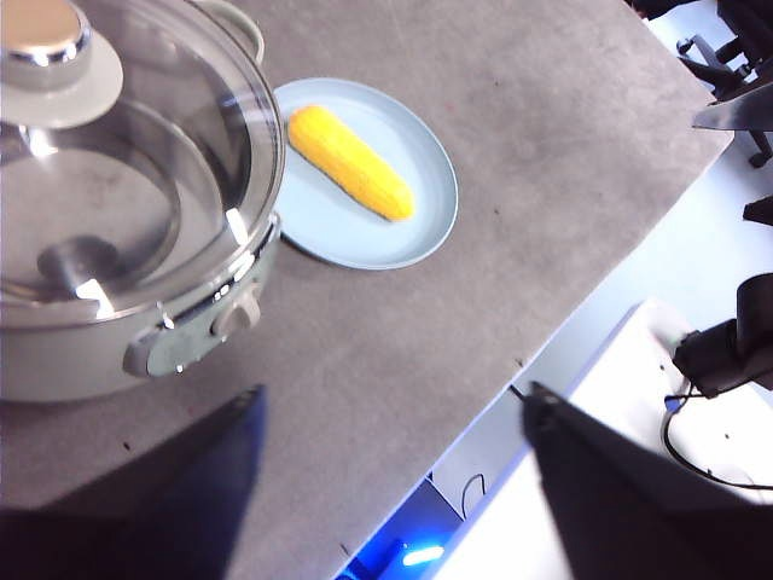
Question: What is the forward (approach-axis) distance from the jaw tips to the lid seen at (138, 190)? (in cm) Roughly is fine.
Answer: 25 cm in the pointing direction.

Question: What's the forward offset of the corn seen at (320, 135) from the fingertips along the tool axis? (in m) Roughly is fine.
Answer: It's 0.37 m.

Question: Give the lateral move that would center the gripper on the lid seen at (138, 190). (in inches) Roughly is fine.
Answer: Something like 7 in to the left.

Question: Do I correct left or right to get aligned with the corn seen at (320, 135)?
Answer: Left for the corn seen at (320, 135).

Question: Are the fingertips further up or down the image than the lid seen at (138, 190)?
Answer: The fingertips are further down in the image.

